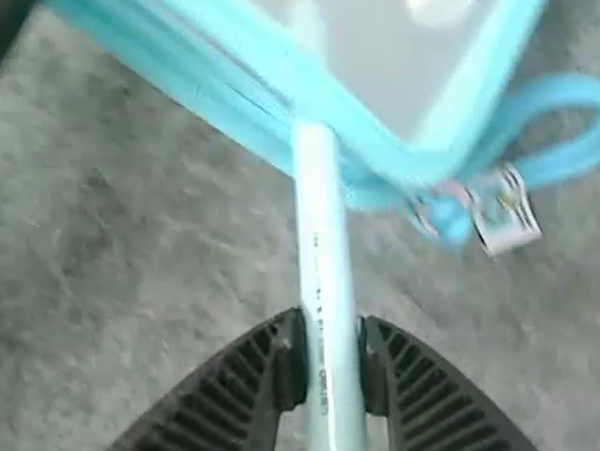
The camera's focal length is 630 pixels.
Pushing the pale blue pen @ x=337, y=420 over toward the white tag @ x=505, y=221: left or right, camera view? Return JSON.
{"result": "right"}
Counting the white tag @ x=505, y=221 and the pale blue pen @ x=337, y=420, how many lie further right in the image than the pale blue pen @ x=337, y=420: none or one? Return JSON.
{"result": "one"}
